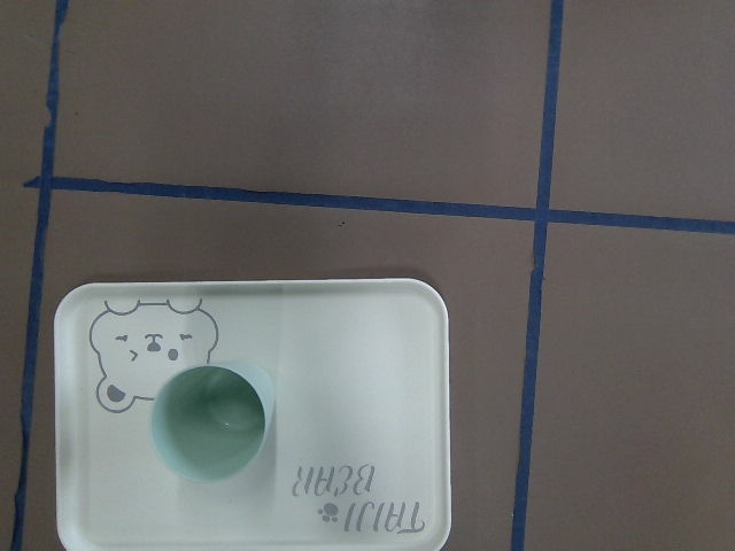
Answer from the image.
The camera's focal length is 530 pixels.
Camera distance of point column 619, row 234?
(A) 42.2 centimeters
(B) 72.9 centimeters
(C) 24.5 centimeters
A
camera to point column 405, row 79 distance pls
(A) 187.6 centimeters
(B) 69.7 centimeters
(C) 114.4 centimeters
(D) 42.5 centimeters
D
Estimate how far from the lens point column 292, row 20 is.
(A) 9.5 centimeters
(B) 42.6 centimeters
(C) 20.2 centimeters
B
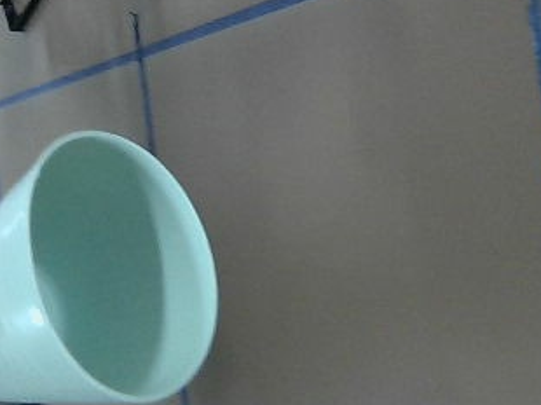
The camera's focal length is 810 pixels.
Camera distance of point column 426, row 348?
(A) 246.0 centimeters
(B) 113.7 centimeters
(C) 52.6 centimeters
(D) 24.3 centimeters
C
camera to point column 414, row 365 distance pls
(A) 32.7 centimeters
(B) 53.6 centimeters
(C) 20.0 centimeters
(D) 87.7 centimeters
B
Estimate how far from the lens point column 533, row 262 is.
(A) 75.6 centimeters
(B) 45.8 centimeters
B
